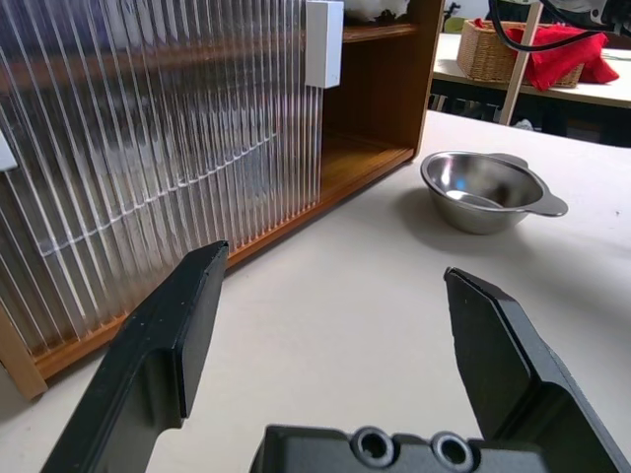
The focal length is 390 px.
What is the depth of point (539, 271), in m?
0.324
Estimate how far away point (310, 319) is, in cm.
26.9
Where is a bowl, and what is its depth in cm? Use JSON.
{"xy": [483, 192], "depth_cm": 41.9}
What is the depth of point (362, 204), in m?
0.414
